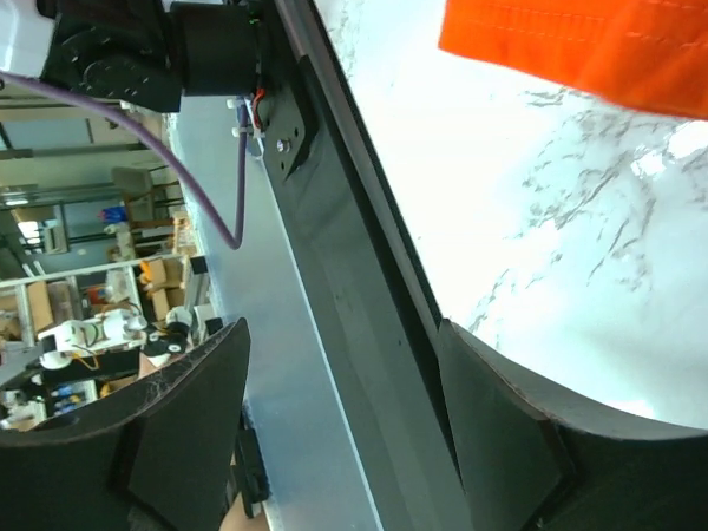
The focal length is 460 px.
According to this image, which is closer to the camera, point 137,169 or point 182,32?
point 182,32

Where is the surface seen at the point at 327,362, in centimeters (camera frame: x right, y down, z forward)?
(-2.1, 7.6, 35.8)

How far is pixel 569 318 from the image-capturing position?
0.159m

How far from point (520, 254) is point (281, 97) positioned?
0.713ft

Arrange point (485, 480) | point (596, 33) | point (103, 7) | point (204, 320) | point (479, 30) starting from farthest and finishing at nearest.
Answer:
point (204, 320), point (103, 7), point (479, 30), point (596, 33), point (485, 480)

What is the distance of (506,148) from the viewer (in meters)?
0.170

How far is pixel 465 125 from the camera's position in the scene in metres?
0.187

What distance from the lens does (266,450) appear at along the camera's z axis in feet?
2.003

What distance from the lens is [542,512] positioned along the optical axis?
72mm

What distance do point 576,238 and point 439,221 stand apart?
0.234 ft

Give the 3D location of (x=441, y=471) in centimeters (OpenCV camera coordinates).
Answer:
(4.7, 10.9, 24.4)

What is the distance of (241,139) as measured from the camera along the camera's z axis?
427mm

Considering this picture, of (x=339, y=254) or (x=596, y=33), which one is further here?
(x=339, y=254)

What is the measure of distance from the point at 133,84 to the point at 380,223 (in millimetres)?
181

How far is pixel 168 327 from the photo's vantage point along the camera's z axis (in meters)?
0.886

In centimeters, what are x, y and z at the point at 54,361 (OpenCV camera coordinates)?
(-51.1, 16.4, 77.3)

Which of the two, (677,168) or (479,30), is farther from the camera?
(479,30)

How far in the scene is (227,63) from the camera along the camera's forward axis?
1.046ft

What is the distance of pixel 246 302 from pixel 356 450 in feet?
0.910

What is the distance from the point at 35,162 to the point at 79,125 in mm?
520

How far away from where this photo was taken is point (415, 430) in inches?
10.20

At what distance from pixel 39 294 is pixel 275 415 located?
3099mm

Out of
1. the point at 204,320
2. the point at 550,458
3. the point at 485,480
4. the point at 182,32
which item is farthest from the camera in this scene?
the point at 204,320
